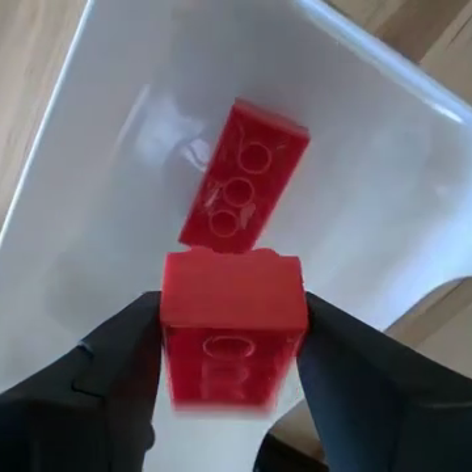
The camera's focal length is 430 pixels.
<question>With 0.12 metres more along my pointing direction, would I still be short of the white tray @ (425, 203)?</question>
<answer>Nope</answer>
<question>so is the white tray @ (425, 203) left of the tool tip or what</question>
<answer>Nope</answer>
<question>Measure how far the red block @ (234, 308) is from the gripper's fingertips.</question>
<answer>The Euclidean distance from the gripper fingertips to the red block @ (234, 308) is 0.7 inches.</answer>
